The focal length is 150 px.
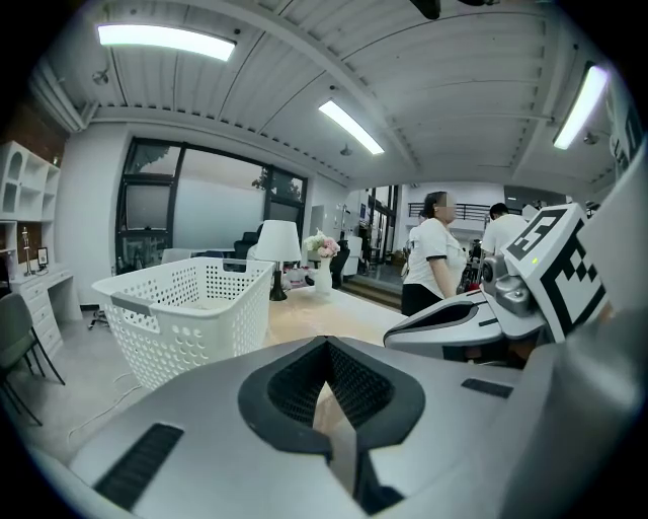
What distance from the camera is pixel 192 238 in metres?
2.062

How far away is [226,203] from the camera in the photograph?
2354 millimetres

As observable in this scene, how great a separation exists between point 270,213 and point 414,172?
307.5 cm

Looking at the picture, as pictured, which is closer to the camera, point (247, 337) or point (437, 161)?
point (247, 337)

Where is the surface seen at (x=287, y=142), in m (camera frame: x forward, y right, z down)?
(2.370, -0.691, -2.209)

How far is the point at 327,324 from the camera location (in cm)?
52.5

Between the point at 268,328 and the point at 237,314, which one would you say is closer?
the point at 237,314

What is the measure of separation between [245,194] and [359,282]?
3.130 m

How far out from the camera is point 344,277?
3888mm

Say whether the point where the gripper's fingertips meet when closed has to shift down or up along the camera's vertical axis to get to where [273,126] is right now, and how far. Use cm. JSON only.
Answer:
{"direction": "up", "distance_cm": 222.2}

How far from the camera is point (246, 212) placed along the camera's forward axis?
2642 mm

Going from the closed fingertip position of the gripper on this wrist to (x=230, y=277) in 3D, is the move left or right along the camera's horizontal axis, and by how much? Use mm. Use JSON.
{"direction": "left", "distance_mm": 299}

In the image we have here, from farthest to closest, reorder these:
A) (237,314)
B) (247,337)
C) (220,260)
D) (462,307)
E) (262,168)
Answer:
(262,168) → (220,260) → (247,337) → (237,314) → (462,307)

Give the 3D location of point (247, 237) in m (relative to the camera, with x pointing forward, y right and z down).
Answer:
(2.052, -1.103, -0.350)

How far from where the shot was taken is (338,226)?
3346 millimetres

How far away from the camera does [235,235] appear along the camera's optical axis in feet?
8.431

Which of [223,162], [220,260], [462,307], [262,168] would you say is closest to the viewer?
[462,307]

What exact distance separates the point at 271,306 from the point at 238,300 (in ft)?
1.624

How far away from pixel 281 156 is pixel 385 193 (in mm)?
4656

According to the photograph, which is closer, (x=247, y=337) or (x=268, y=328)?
(x=247, y=337)

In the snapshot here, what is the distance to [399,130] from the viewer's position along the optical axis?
5.738 ft

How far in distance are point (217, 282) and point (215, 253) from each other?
2.054 m

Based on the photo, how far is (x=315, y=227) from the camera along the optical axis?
3.189 metres

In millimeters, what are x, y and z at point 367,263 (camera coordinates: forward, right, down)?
(4580, 1294, 30)

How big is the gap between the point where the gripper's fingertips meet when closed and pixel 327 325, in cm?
44.2

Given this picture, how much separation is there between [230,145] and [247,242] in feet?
5.833

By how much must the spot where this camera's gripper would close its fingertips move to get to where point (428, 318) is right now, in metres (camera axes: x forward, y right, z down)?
(0.025, 0.099, 0.005)
